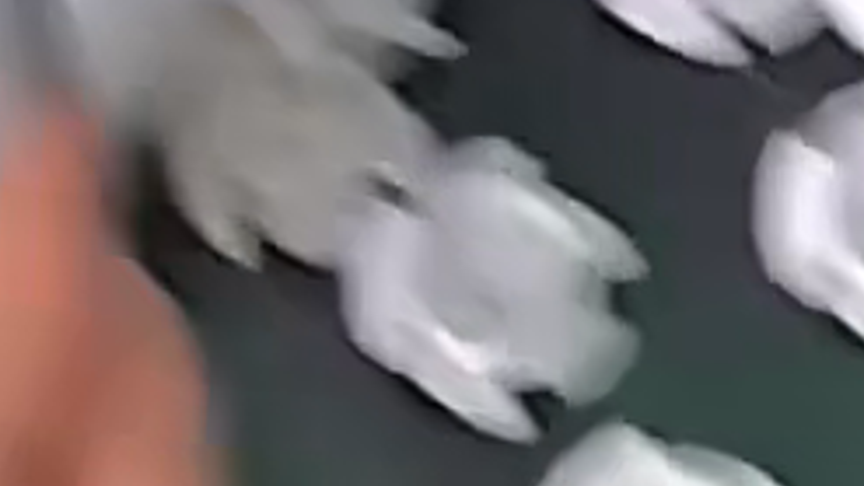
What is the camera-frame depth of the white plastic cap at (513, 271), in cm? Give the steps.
Opposite edges: (377, 199), (610, 392)
Real span parallel to the image plane: about 4.8 cm
Apparent span = sqrt((610 - 377)^2 + (392 - 199)^2) = 303 px
Focal length: about 2240 px
Depth = focal length * real span / apparent span = 2240 * 4.8 / 303 = 35.5 cm
